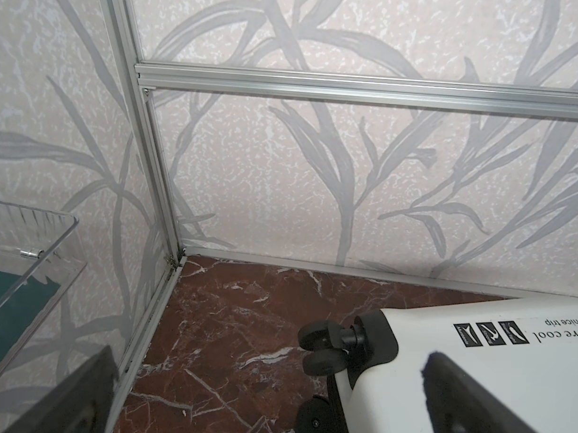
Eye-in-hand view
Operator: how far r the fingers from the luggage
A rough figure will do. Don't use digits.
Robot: Thirty-nine centimetres.
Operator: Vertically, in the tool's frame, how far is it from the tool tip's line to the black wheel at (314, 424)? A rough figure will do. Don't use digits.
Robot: Thirty-nine centimetres down.
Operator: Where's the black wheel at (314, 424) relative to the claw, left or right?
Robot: Right.
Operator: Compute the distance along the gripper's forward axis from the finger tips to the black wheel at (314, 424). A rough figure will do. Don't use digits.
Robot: Twenty centimetres.
